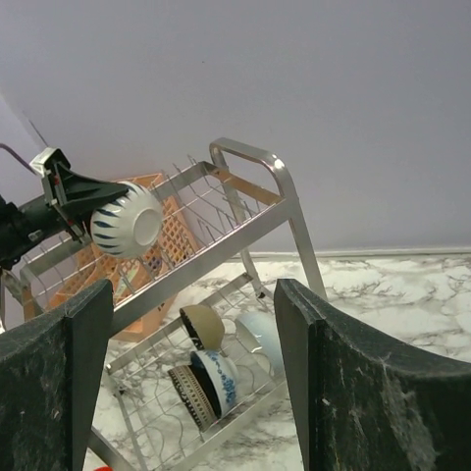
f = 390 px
- the white bowl located at x=126, y=228 left or right of hand: left
